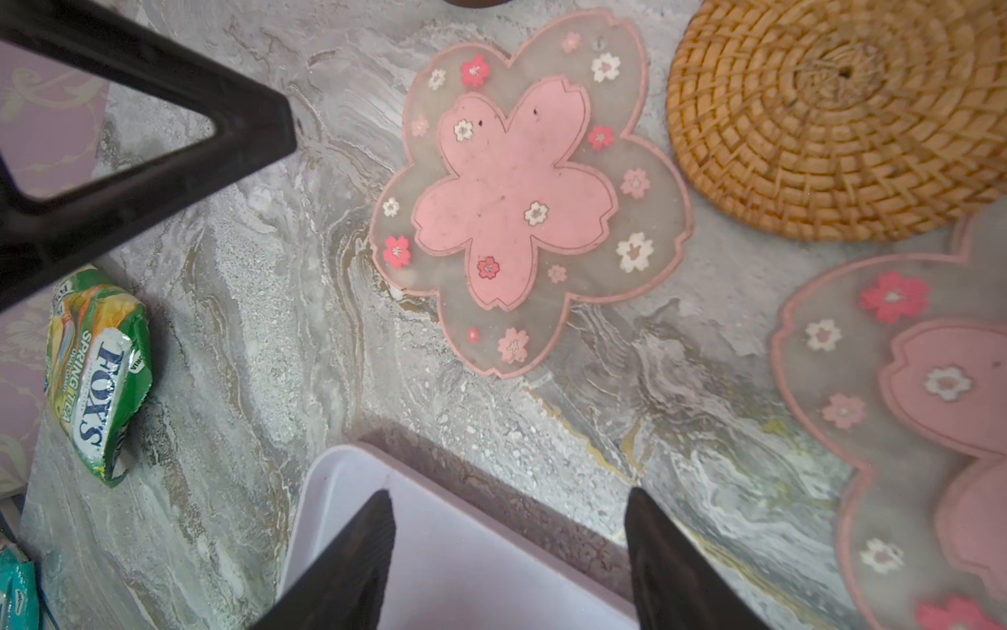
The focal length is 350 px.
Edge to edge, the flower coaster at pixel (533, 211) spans 148 mm.
